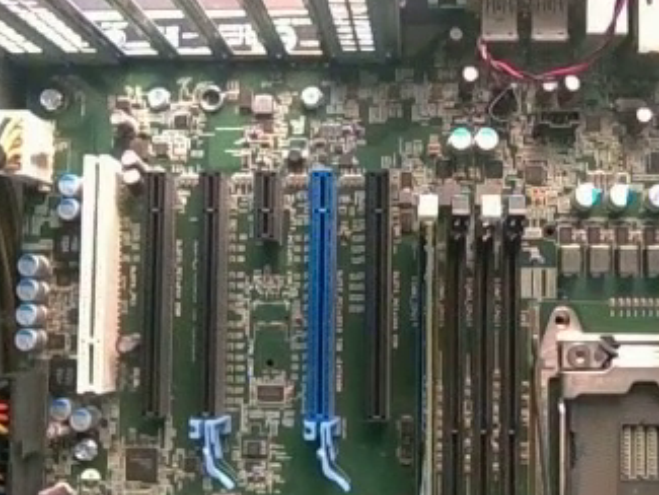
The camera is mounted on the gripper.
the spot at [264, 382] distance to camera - 30 centimetres
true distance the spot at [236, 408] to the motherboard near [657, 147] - 18 centimetres
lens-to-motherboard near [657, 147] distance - 29 centimetres
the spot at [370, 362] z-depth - 29 centimetres
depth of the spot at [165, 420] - 30 centimetres
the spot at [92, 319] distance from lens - 29 centimetres
